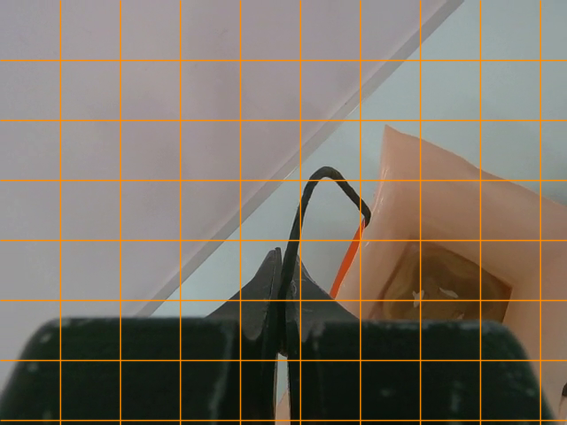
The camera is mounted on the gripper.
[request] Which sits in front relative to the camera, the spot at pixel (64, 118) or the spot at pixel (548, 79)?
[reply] spot at pixel (64, 118)
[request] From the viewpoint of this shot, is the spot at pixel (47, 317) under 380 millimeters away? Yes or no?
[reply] No.
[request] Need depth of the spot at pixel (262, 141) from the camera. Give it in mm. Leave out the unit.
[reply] 518
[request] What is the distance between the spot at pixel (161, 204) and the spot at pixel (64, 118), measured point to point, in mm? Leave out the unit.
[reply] 171
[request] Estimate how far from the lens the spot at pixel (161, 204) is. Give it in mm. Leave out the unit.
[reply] 487
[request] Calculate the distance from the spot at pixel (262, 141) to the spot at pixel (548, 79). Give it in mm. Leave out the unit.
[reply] 374
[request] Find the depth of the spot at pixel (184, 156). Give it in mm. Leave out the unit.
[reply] 455
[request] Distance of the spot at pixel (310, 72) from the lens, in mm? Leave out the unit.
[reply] 481
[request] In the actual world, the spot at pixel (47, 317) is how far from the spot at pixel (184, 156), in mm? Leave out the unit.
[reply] 323
